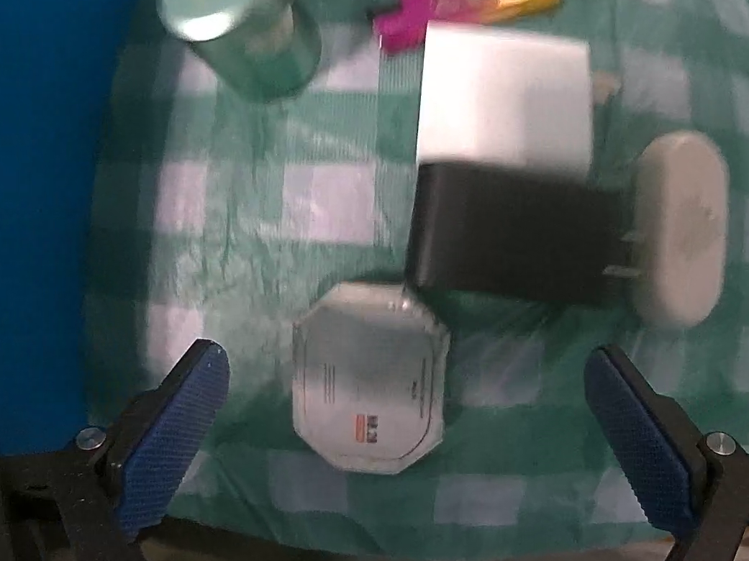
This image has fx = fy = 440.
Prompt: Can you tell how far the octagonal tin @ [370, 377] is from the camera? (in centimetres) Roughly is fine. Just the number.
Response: 14

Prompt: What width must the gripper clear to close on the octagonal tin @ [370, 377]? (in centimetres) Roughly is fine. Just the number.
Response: 5

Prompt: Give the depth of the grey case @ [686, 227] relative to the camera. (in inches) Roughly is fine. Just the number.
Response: 5

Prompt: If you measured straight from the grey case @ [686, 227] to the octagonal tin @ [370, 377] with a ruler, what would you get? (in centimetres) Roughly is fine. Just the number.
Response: 12

